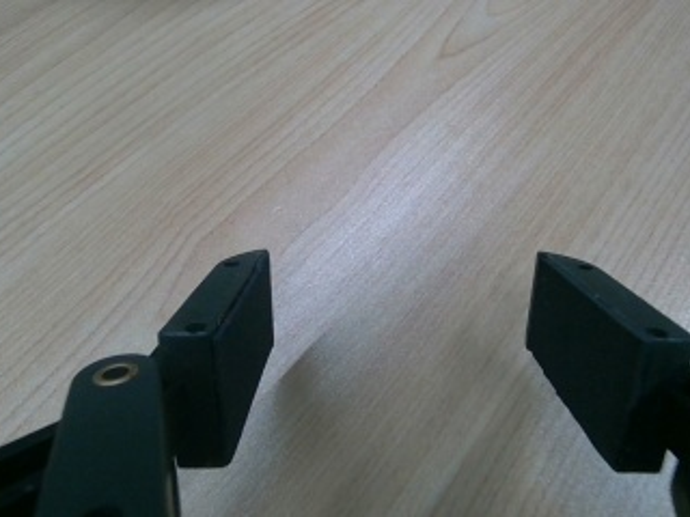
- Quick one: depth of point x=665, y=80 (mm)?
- Around 153 mm.
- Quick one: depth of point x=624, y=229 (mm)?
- Around 127 mm.
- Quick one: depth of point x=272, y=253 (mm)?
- Around 132 mm.
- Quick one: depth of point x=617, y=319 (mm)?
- Around 67 mm.
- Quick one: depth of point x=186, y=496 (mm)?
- Around 103 mm.
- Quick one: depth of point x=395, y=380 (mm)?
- Around 111 mm.
